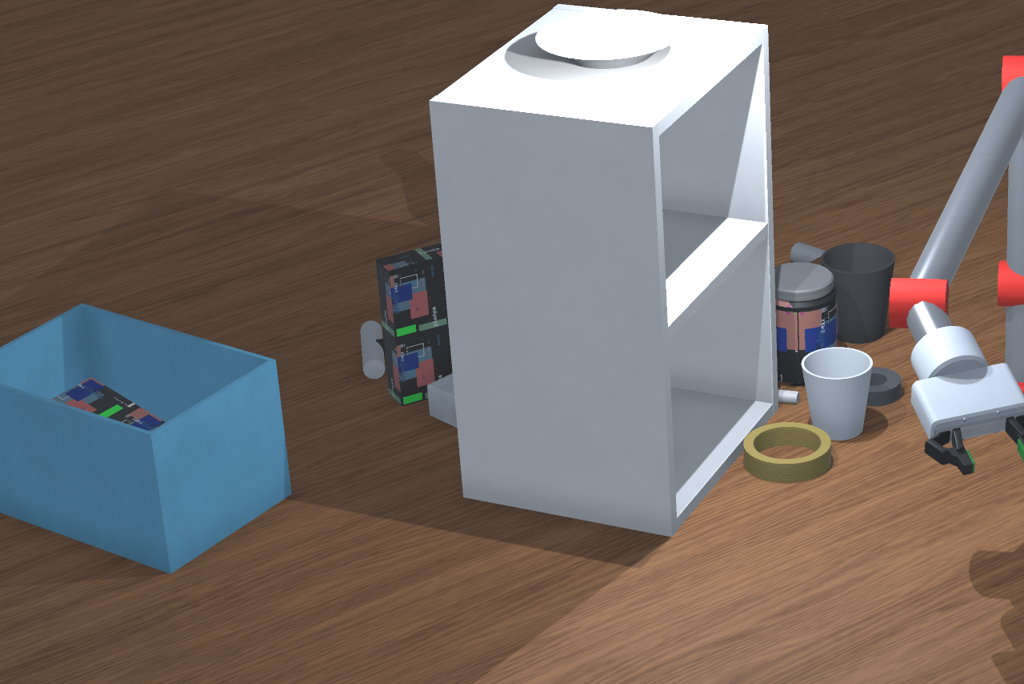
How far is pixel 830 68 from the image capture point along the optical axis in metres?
4.14

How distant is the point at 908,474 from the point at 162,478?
821 millimetres

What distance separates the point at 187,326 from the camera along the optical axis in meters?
3.47

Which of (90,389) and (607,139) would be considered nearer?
(607,139)

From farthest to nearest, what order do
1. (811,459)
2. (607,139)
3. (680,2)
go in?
(680,2) → (811,459) → (607,139)

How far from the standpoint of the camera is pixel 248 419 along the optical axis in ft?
9.71

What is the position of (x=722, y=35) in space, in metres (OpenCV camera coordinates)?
(0.228, -0.332, 2.926)

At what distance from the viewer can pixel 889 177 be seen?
3.74 m

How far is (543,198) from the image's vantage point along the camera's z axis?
279.7 centimetres

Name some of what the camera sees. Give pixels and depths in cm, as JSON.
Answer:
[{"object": "jar", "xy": [803, 316], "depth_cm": 315.7}, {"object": "cup", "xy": [838, 390], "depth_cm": 303.8}]

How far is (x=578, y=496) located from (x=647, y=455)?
109 millimetres

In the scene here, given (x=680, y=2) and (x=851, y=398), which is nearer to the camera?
(x=851, y=398)

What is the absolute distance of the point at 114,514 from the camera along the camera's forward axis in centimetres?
293.1

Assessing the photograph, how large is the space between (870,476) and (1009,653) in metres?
0.38

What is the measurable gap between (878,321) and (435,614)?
2.547 feet

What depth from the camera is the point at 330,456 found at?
312.4 centimetres

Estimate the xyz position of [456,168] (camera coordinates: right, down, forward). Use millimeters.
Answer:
(-58, -182, 2830)

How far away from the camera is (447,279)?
9.509ft
